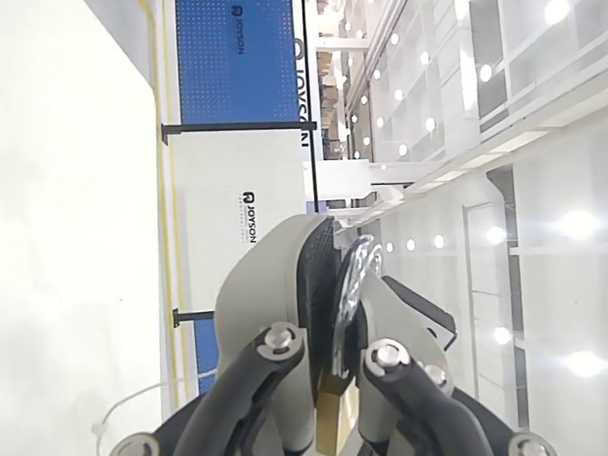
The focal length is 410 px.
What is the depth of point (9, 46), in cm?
27.5
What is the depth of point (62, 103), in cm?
35.0
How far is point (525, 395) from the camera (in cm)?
700.2
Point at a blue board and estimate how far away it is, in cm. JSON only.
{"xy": [235, 15], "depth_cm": 287.0}
